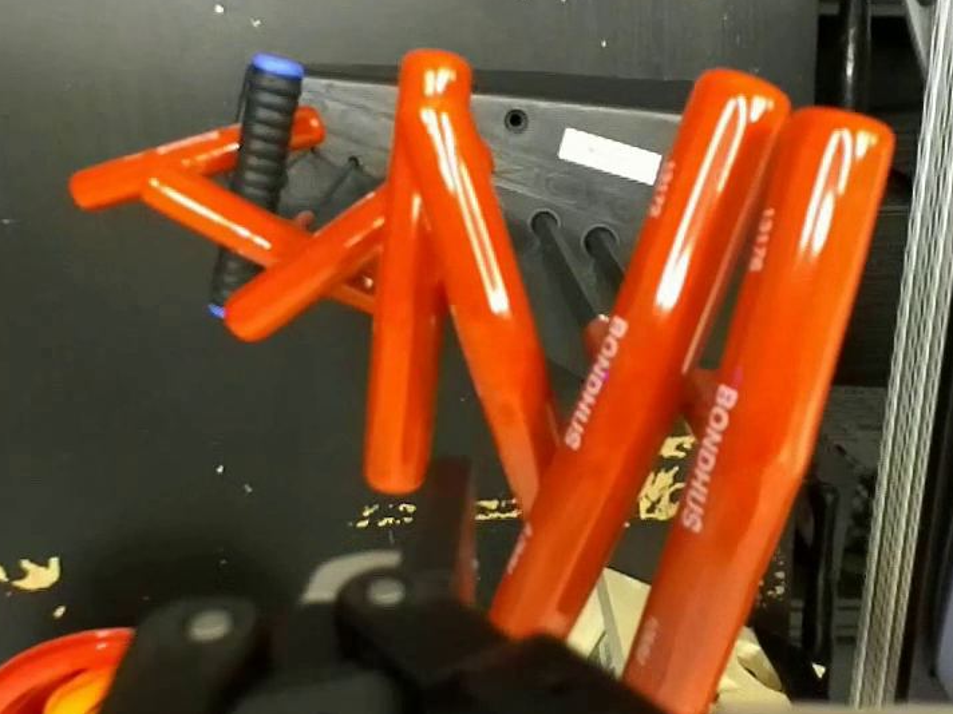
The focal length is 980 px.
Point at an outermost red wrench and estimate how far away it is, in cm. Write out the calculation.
Position in the image: (772, 405)
Edges: (711, 400), (818, 431)
Size in pixels = √((818 − 711)² + (431 − 400)²) = 111 px
Physical size ≈ 1.9 cm
Depth = focal length × physical size ÷ size in pixels = 980 × 1.9 ÷ 111 = 16.8 cm
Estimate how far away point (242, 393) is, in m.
0.48
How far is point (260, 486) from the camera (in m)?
0.50
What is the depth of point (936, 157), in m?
0.43
